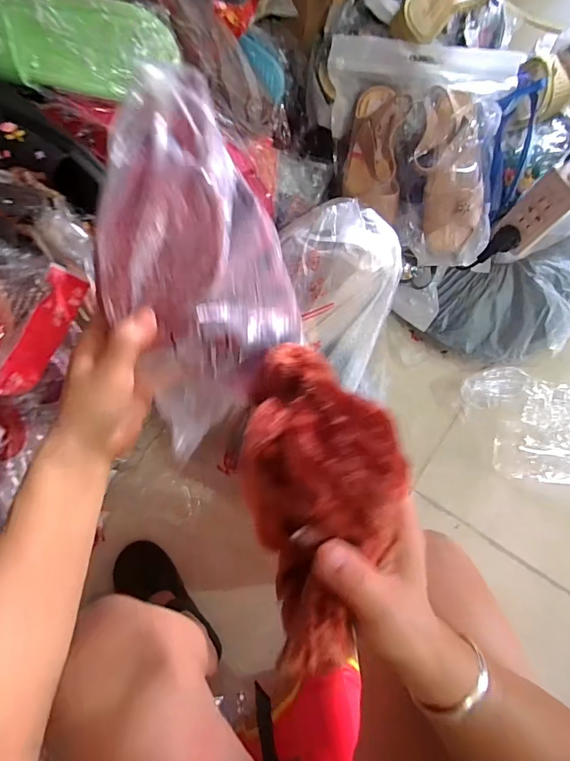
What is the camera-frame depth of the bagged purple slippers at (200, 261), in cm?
36.5
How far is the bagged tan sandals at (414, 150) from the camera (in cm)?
73.2
